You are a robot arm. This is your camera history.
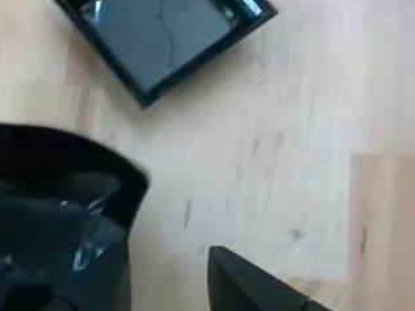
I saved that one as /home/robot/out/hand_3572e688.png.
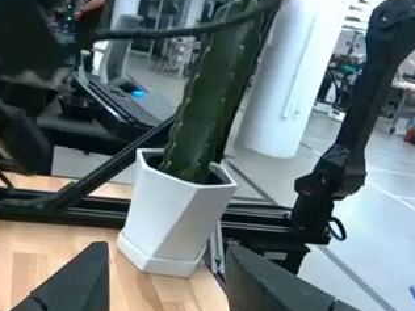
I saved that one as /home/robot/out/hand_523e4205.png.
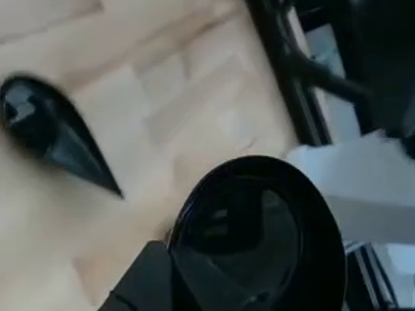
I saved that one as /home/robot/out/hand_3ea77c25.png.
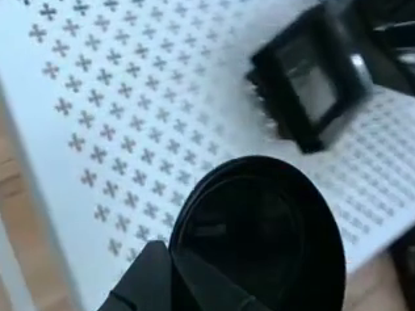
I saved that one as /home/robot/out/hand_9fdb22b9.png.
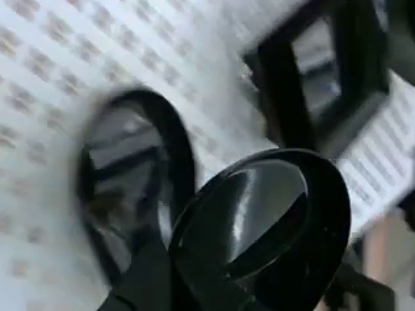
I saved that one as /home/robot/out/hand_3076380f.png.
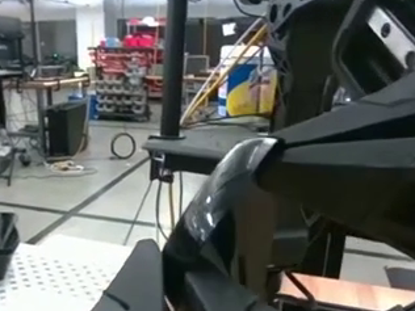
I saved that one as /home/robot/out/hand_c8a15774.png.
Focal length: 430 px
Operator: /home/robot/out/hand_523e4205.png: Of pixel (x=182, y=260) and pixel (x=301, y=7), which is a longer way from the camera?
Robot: Pixel (x=301, y=7) is more distant.
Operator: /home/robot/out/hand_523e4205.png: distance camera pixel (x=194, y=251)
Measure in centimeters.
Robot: It's about 57 centimetres away.
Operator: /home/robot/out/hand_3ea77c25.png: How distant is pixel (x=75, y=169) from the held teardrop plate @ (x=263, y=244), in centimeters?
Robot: Approximately 14 centimetres.
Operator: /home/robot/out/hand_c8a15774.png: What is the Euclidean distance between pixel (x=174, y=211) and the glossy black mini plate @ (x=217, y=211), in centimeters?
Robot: 117 centimetres
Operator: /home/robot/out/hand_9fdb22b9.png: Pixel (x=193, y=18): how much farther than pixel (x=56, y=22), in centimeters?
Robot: Estimated 5 centimetres.
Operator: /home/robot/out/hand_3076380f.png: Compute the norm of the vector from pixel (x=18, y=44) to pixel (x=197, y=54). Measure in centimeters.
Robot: 7 centimetres
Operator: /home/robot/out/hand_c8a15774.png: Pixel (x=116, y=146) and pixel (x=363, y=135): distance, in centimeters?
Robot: The distance is about 476 centimetres.
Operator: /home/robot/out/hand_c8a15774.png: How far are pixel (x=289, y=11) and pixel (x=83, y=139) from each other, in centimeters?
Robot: Estimated: 450 centimetres.
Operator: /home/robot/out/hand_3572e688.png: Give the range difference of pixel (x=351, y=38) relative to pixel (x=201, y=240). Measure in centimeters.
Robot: 3 centimetres farther.
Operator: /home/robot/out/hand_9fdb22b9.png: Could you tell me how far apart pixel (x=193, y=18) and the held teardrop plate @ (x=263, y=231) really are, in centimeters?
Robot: approx 13 centimetres
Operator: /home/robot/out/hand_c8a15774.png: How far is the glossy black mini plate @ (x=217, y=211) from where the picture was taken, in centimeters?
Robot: Roughly 10 centimetres from the viewpoint.
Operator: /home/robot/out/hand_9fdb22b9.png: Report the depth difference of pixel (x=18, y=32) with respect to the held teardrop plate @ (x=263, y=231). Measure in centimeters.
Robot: By about 3 centimetres.
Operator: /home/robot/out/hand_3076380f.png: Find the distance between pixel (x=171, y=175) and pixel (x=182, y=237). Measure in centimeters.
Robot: Looks like 5 centimetres.
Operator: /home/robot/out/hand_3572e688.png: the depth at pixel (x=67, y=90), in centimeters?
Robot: I'd say 16 centimetres.
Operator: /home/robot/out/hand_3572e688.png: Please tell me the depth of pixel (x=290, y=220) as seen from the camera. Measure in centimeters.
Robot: Looks like 16 centimetres.
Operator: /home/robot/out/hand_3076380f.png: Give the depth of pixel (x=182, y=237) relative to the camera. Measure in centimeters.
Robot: I'd say 11 centimetres.
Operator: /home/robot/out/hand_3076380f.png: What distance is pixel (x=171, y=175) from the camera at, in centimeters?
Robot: Maybe 16 centimetres.
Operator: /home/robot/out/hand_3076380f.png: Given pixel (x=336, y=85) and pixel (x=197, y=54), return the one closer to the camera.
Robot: Pixel (x=197, y=54) is closest.
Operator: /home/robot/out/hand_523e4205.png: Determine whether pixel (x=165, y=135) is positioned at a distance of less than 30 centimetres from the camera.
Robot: no
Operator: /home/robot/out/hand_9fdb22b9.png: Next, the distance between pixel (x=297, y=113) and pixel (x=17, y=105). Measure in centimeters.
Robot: Close to 14 centimetres.
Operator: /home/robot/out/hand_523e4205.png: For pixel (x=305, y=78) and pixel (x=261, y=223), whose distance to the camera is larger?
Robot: I think pixel (x=305, y=78).
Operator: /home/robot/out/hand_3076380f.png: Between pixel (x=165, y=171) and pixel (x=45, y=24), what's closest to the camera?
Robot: Pretty sure it's pixel (x=45, y=24).
